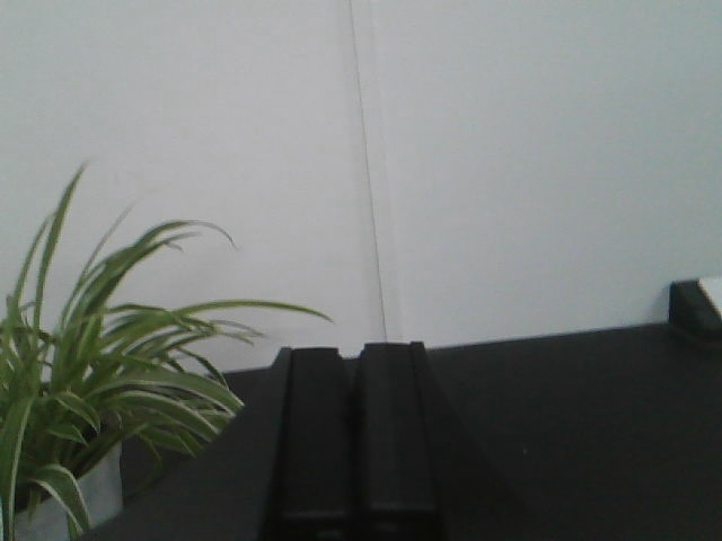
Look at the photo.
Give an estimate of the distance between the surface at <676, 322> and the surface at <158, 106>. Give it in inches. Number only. 33.0
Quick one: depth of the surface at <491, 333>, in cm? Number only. 89.4
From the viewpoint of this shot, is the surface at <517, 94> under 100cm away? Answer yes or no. yes
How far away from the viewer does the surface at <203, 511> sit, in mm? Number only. 67
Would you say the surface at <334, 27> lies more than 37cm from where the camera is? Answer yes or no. yes
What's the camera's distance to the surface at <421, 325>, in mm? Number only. 886
